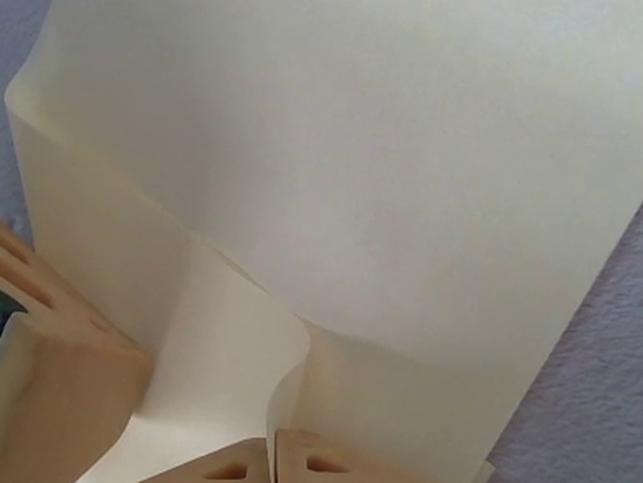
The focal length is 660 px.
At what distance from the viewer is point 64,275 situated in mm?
113

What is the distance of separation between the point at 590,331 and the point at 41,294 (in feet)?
0.230

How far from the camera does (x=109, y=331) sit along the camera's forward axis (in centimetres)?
9.9

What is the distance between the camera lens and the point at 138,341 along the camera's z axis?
0.107 metres

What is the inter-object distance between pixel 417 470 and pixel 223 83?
6.2cm

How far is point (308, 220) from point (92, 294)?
0.139 feet

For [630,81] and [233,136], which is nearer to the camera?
[630,81]

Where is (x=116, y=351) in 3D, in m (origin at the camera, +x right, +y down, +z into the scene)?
(-0.029, 0.015, 0.090)

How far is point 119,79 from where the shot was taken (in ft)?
0.353

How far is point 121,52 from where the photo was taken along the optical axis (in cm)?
10.7

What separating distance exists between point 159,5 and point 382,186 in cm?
4.8

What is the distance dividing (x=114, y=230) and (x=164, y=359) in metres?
0.023

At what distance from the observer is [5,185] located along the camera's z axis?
11.9cm

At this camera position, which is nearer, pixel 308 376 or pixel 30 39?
pixel 308 376

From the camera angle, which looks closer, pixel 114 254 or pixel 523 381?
pixel 523 381

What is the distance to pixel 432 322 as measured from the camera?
0.088m

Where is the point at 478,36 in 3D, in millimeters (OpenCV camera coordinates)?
(20, -26, 85)

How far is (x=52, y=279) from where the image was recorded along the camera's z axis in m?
0.104

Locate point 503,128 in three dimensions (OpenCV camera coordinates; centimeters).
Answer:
(2.3, -1.4, 8.4)

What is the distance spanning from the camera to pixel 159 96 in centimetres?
10.4

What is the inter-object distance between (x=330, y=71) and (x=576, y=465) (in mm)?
59
